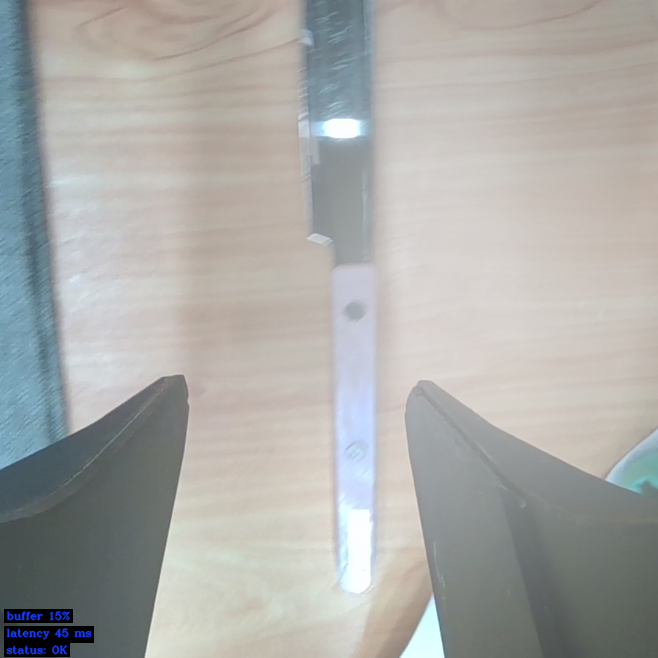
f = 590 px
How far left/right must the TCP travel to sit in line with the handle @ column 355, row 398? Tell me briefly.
18 millimeters right.

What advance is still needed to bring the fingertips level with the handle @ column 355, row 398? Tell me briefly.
The handle @ column 355, row 398 is 14 millimeters ahead.

